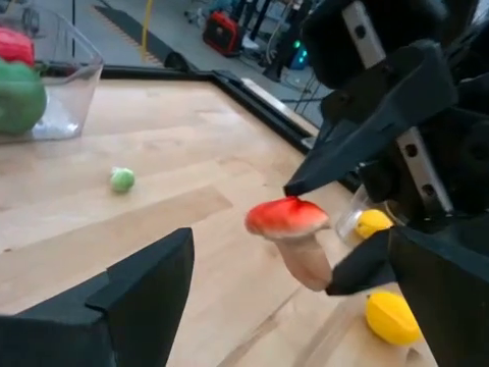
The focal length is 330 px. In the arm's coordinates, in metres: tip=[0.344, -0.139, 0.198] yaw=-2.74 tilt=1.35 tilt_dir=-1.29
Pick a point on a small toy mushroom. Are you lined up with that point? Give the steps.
Small toy mushroom: pixel (288, 226)
Where the gripper would land if lowered vertically: (289, 244)
Offset right in the image ≈ -0.007 m
Offset up in the image ≈ -0.006 m, after correcting for the viewing angle (in raw pixels, the point is above the landing spot)
Image right, in the arm's axes = (cos(yaw), sin(yaw)) = (cos(-2.74), sin(-2.74)) = (-0.920, -0.391)
Image up, in the arm's axes = (-sin(yaw), cos(yaw)) = (0.391, -0.920)
Move = offset right × image right + offset up × image up = -0.007 × (-0.920, -0.391) + (-0.006) × (0.391, -0.920) = (0.004, 0.008) m
Goal = tip + move = (0.344, -0.139) + (0.004, 0.008) = (0.348, -0.131) m
Length of the move = √(0.004² + 0.008²) = 0.009 m
Lined up (within 0.02 m)? 0.009 < 0.02, so yes
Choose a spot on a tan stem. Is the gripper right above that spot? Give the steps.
Tan stem: pixel (306, 262)
Where the gripper would land if lowered vertically: (289, 244)
Offset right in the image ≈ 0.004 m
Offset up in the image ≈ -0.007 m
Image right, in the arm's axes = (cos(yaw), sin(yaw)) = (cos(-2.74), sin(-2.74)) = (-0.920, -0.391)
Image up, in the arm's axes = (-sin(yaw), cos(yaw)) = (0.391, -0.920)
Move = offset right × image right + offset up × image up = 0.004 × (-0.920, -0.391) + (-0.007) × (0.391, -0.920) = (-0.006, 0.005) m
Goal = tip + move = (0.344, -0.139) + (-0.006, 0.005) = (0.338, -0.134) m
Length of the move = √((-0.006)² + 0.005²) = 0.008 m
Lined up (within 0.02 m)? 0.008 < 0.02, so yes
